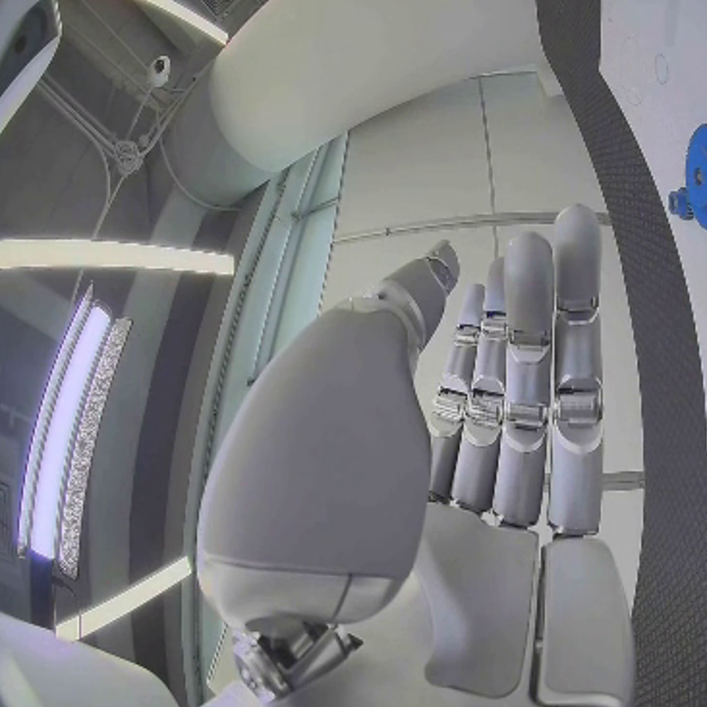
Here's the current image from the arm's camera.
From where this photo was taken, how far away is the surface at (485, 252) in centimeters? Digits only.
102.3
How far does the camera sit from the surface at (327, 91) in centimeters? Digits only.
110.8
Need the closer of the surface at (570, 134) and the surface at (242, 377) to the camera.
surface at (570, 134)
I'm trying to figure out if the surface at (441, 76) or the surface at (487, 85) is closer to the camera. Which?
surface at (441, 76)
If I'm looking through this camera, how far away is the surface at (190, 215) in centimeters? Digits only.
175.2
